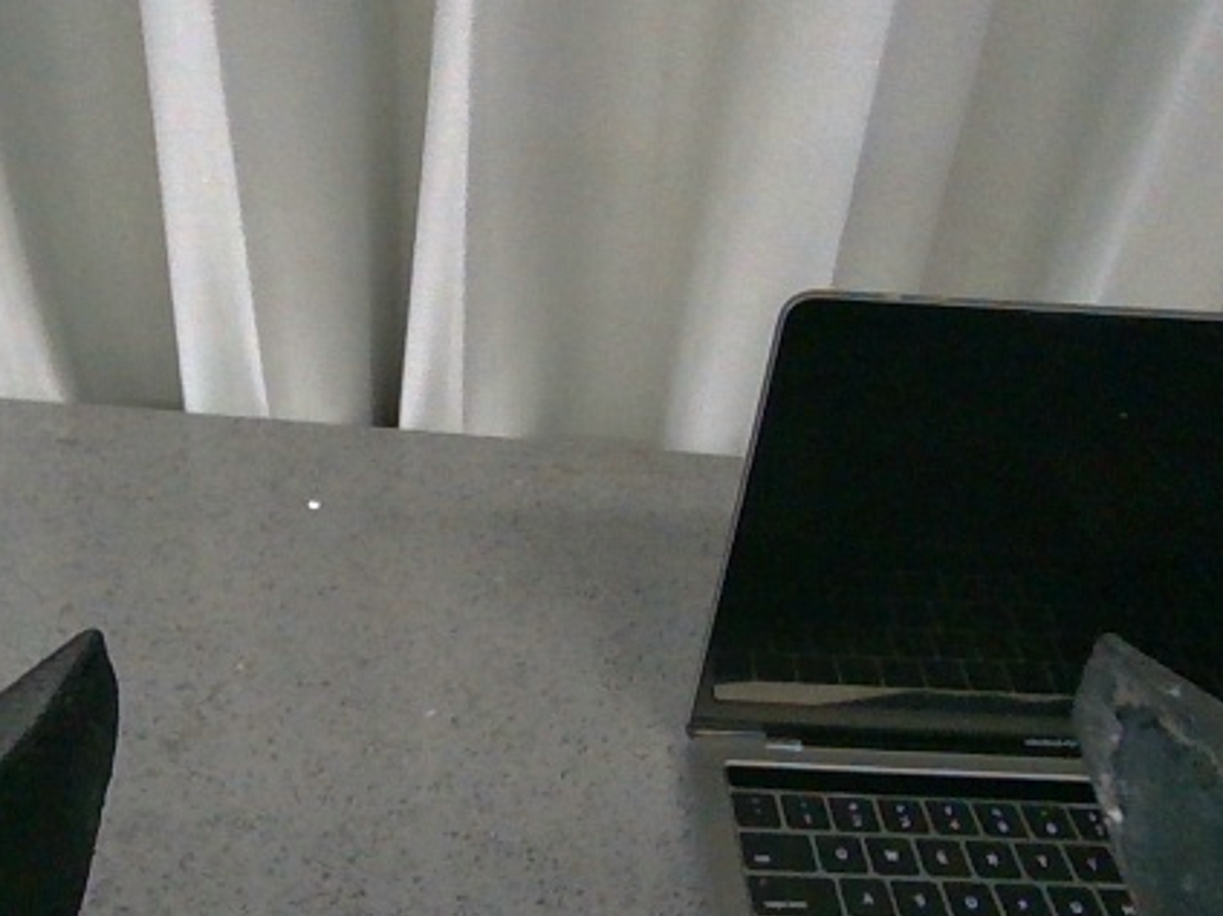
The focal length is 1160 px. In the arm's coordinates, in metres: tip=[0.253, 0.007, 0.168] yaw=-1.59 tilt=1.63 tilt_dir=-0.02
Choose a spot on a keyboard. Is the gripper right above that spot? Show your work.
Keyboard: pixel (915, 900)
Spot straight below the gripper: below the picture
Offset right in the picture ≈ 0.155 m
Offset up in the picture ≈ 0.210 m
Picture right, in the arm's axes = (cos(yaw), sin(yaw)) = (cos(-1.59), sin(-1.59)) = (-0.019, -1.000)
Picture up, in the arm's axes = (-sin(yaw), cos(yaw)) = (1.000, -0.019)
Move = offset right · picture right + offset up · picture up = 0.155 · (-0.019, -1.000) + 0.210 · (1.000, -0.019) = (0.207, -0.159) m
New position = tip + move = (0.253, 0.007) + (0.207, -0.159) = (0.460, -0.152) m
Length of the move = √(0.207² + (-0.159)²) = 0.261 m
Lined up (within 0.02 m)? 0.261 ≥ 0.02, so no
